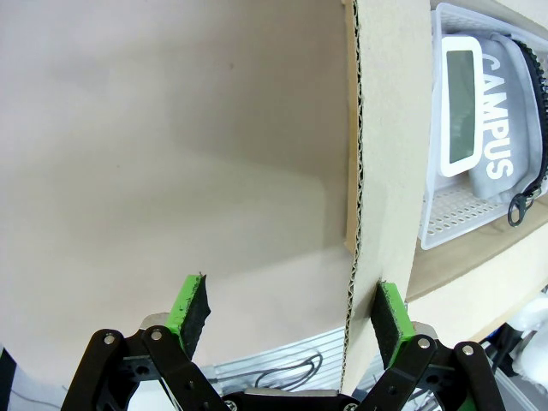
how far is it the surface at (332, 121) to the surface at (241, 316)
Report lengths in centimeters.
22.9 centimeters
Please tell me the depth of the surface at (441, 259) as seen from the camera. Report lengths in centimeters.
28.5 centimeters
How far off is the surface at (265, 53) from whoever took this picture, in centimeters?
22.4 centimeters
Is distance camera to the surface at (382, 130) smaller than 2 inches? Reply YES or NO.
NO
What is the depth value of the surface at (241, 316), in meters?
0.336 meters
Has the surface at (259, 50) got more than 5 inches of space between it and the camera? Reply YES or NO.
YES
